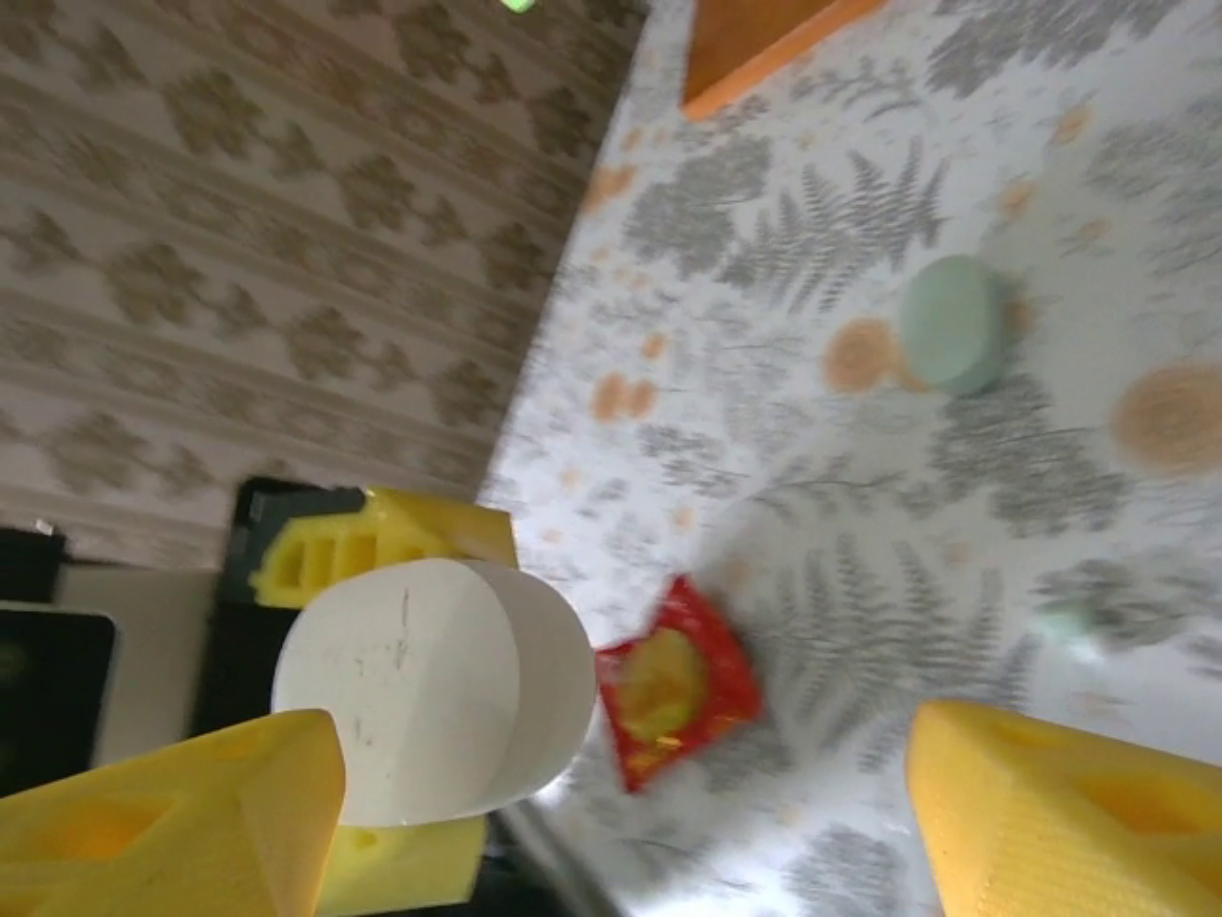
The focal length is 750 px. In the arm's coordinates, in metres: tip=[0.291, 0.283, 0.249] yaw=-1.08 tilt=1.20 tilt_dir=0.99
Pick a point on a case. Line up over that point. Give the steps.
Case: pixel (430, 688)
Going straight down, the gripper lands: right of the image
Offset right in the image ≈ -0.029 m
Offset up in the image ≈ 0.010 m
Image right, in the arm's axes = (cos(yaw), sin(yaw)) = (cos(-1.08), sin(-1.08)) = (0.471, -0.882)
Image up, in the arm's axes = (-sin(yaw), cos(yaw)) = (0.882, 0.471)
Move = offset right × image right + offset up × image up = -0.029 × (0.471, -0.882) + 0.010 × (0.882, 0.471) = (-0.005, 0.030) m
New position = tip + move = (0.291, 0.283) + (-0.005, 0.030) = (0.286, 0.313) m
Distance to move = √((-0.005)² + 0.030²) = 0.030 m
Lined up already (within 0.02 m)? 0.030 ≥ 0.02, so no
